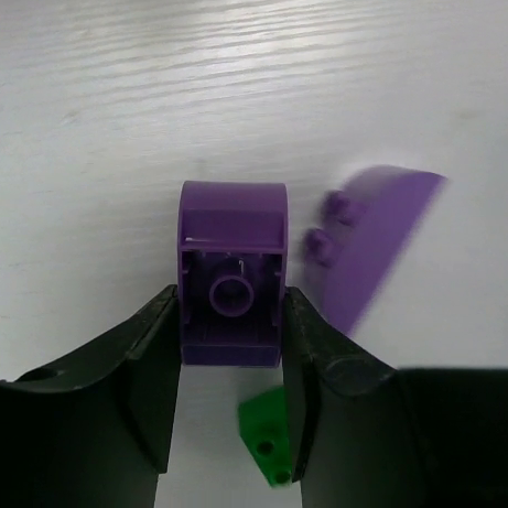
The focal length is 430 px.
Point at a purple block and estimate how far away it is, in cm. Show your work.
Pixel: (233, 224)
Opposite edges: (228, 364), (234, 183)
Span in the image = √((234 - 228)² + (364 - 183)²) = 181 px
Physical span ≈ 5.8 cm
Distance from the camera = focal length × physical span / span in the image = 430 × 5.8 / 181 = 13.8 cm
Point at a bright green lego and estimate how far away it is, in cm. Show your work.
Pixel: (262, 413)
Opposite edges: (260, 395), (268, 482)
Span in the image = √((268 - 260)² + (482 - 395)²) = 87 px
Physical span ≈ 3.4 cm
Distance from the camera = focal length × physical span / span in the image = 430 × 3.4 / 87 = 16.8 cm
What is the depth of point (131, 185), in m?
0.162
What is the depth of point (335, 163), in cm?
16.5
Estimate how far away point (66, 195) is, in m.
0.161
